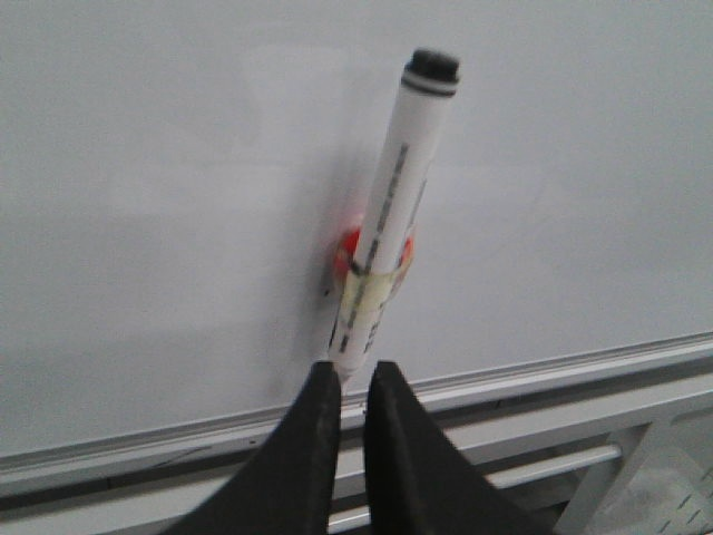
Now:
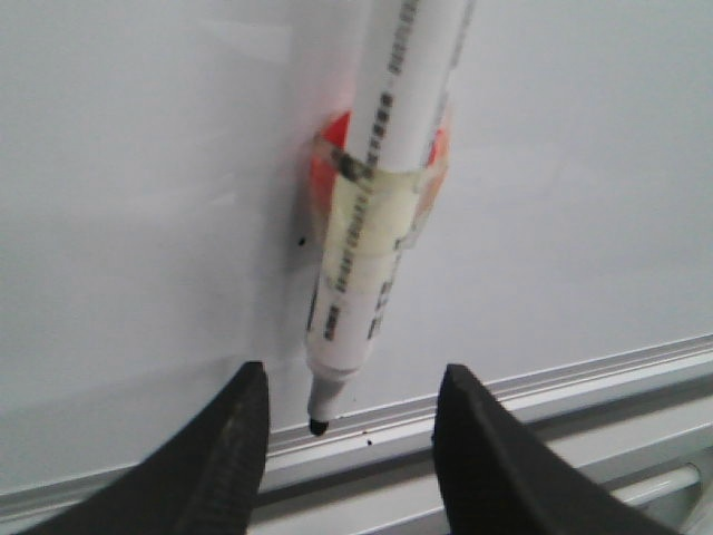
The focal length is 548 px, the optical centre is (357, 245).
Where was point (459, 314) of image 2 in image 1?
[425, 334]
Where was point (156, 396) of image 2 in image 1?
[235, 380]
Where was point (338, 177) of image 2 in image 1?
[349, 271]
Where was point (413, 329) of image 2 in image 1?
[395, 343]
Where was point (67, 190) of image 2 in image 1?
[202, 271]
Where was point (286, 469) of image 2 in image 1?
hidden
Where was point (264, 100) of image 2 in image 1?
[310, 223]
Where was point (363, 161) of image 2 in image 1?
[363, 267]
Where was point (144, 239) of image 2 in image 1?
[238, 294]
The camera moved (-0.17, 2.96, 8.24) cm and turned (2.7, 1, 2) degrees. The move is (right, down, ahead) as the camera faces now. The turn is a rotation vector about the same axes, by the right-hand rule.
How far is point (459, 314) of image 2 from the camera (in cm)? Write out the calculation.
Same point in image 1: (425, 334)
Lens distortion: small
Without the rotation = (425, 334) rotated by (-2.7, -1, -2) degrees = (419, 358)
Parallax in y = 358 - 314 = 44 px
Pixels from centre = 358 - 245 = 113 px
Depth = (focal length × move down - pixels from centre × move ahead) / parallax = (548 × 2.96 - 113 × 8.24) / 44 = (1622.08 - 931.12) / 44 = 690.96 / 44 = 15.7 cm
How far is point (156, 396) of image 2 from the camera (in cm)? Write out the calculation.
Same point in image 1: (235, 380)
Lens distortion: small
Without the rotation = (235, 380) rotated by (-2.7, -1, -2) degrees = (229, 413)
Parallax in x = 229 - 156 = 73 px
Pixels from centre = 229 - 357 = -128 px
Depth = (focal length × move right - pixels from centre × move ahead) / parallax = (548 × (-0.17) - (-128) × 8.24) / 73 = (-93.16 - (-1054.72)) / 73 = 961.56 / 73 = 13.2 cm
